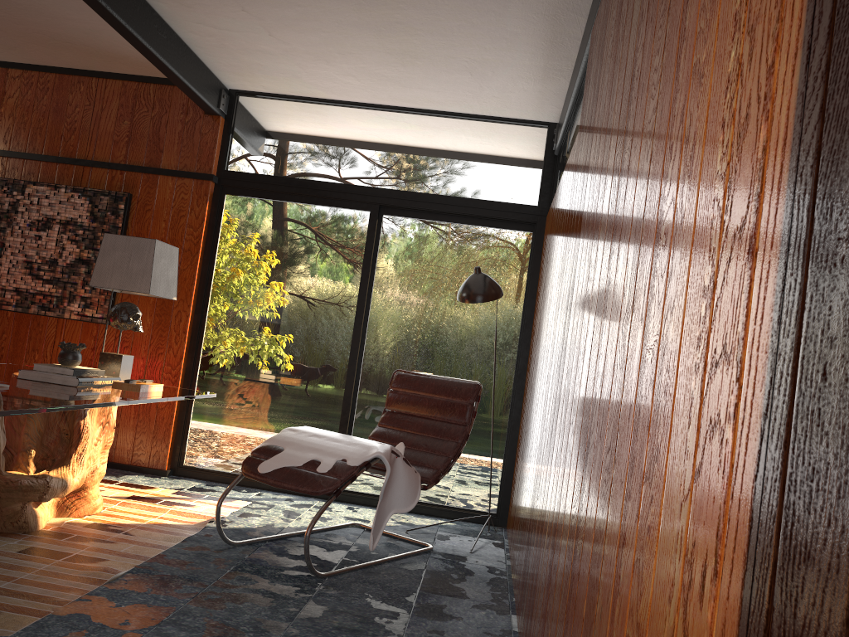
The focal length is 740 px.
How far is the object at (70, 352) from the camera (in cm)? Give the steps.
Opposite edges: (59, 346), (86, 347)
Physical size ≈ 12.5 cm
Apparent size = √((86 − 59)² + (347 − 346)²) = 27 px
Depth = focal length × physical size ÷ apparent size = 740 × 12.5 ÷ 27 = 342.6 cm
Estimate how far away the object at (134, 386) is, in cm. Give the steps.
Opposite edges: (112, 385), (163, 386)
Physical size ≈ 23.9 cm
Apparent size = √((163 − 112)² + (386 − 385)²) = 51 px
Depth = focal length × physical size ÷ apparent size = 740 × 23.9 ÷ 51 = 346.8 cm
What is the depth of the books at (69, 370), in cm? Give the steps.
Opposite edges: (33, 367), (105, 373)
Physical size ≈ 32.9 cm
Apparent size = √((105 − 33)² + (373 − 367)²) = 72 px
Depth = focal length × physical size ÷ apparent size = 740 × 32.9 ÷ 72 = 338.1 cm
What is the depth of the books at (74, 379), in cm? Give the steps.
Opposite edges: (18, 375), (112, 383)
Physical size ≈ 43.1 cm
Apparent size = √((112 − 18)² + (383 − 375)²) = 94 px
Depth = focal length × physical size ÷ apparent size = 740 × 43.1 ÷ 94 = 339.3 cm
